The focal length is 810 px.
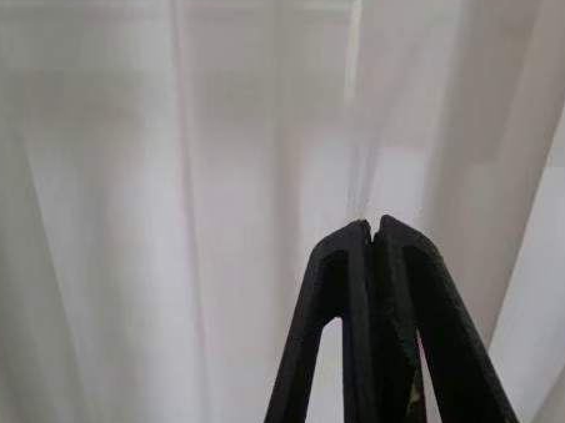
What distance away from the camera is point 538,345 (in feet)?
2.38

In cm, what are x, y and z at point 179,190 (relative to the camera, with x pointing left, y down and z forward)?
(8.1, -1.6, 64.8)

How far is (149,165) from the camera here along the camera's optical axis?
63.9 cm

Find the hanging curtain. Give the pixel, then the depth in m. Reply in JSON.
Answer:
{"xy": [204, 265], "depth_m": 0.693}

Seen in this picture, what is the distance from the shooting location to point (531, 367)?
0.74 m

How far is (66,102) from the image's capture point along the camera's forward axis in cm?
60.2

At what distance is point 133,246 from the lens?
68.7 cm

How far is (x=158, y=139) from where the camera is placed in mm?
626

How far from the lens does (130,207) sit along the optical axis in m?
0.66

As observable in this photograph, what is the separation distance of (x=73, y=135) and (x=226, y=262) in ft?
0.54

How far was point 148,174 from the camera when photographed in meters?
0.64

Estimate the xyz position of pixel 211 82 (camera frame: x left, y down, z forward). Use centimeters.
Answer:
(4.9, -9.1, 58.5)
